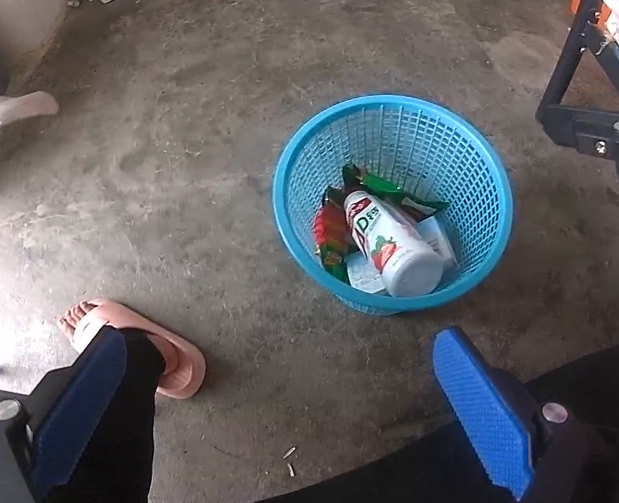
**Estimate the distance from the camera to the pink slipper at (189, 369). Report lengths in meters. Round it. Answer in a sentence.**
Along the camera's viewing axis, the pink slipper at (189, 369) is 0.52 metres out.

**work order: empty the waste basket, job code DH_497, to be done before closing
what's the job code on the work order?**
DH_497

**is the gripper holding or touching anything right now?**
no, nothing between its jaws

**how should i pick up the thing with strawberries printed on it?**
grip it gently around the middle and lift it straight up so it doesn't get squashed.

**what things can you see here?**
blue basket, white bottle, shiny wrappers, pink slipper, foot, concrete floor

